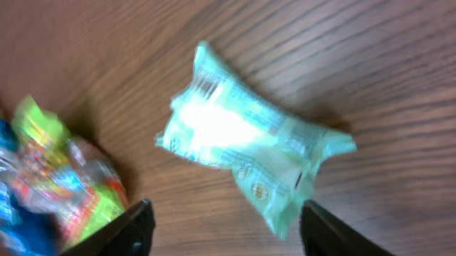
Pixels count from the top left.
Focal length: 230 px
Input: distance camera the mint-green packet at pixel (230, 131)
Report lengths in mm.
Output: 150 millimetres.
Input: What's the planar correction from the current tool axis to the mint-green packet? Report lengths in mm.
Output: Right: 3 millimetres, up: 6 millimetres.
